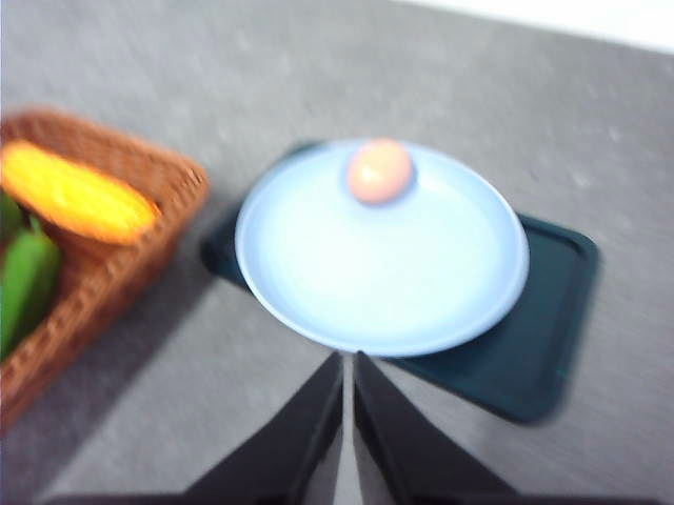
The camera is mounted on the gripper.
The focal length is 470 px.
[request] Which lies at a shorter distance from the camera: the plate at (421, 284) or the point at (231, 43)? Answer in a sentence.
[reply] Between the point at (231, 43) and the plate at (421, 284), the nearer to the camera turns out to be the plate at (421, 284).
[request] How far is the point at (112, 88) from where the picture was taken? Answer in a sentence.
[reply] The z-distance from the camera to the point at (112, 88) is 51.1 centimetres.
[request] Pick the farther one: the point at (354, 88) or the point at (80, 396). Answer in a sentence.
[reply] When the point at (354, 88) and the point at (80, 396) are compared by camera distance, the farther is the point at (354, 88).
[request] Do you think the point at (10, 185) or the point at (164, 408) is closer to the camera? Answer in a sentence.
[reply] Of the point at (10, 185) and the point at (164, 408), nearest the camera position is the point at (164, 408).
